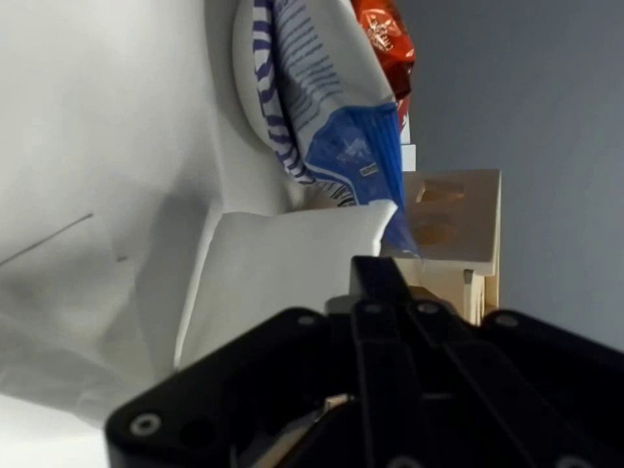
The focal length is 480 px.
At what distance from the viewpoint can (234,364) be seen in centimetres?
10.1

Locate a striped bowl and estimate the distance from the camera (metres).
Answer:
(268, 91), 0.239 metres

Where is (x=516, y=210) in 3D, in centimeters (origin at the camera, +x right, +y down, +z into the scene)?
(43.9, -5.0, 105.6)

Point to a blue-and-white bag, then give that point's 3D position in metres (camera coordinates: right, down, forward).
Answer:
(314,97), at (0.001, -0.065, 0.228)

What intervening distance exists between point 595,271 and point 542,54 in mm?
466

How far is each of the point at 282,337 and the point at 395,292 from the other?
4.3cm

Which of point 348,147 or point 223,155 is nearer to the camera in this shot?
point 348,147

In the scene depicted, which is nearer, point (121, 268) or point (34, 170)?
point (34, 170)

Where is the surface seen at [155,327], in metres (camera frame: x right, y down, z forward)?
(-0.072, 0.043, 0.215)

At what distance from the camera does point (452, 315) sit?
0.128m

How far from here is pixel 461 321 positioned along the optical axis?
0.417 ft

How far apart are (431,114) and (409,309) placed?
3.195 ft

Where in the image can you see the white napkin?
[281,273]

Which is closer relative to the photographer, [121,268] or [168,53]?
[121,268]

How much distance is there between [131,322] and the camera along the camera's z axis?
19.9 cm

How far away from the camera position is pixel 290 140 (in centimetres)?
26.0

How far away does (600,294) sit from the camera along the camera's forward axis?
1066 millimetres

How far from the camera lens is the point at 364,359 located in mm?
99

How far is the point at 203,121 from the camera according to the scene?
0.810 feet

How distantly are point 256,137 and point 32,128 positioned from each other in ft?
0.534
